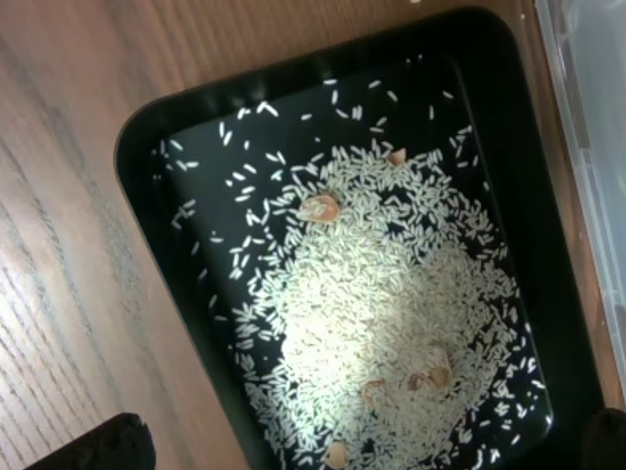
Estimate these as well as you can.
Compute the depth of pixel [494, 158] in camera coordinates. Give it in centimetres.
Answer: 28.2 centimetres
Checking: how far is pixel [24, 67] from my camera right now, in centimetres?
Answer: 23.6 centimetres
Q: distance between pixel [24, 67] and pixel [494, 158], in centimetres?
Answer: 23.0 centimetres
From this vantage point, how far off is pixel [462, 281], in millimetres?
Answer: 290 millimetres
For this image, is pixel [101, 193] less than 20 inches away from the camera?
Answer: yes
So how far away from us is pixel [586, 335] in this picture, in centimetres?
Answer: 27.2 centimetres
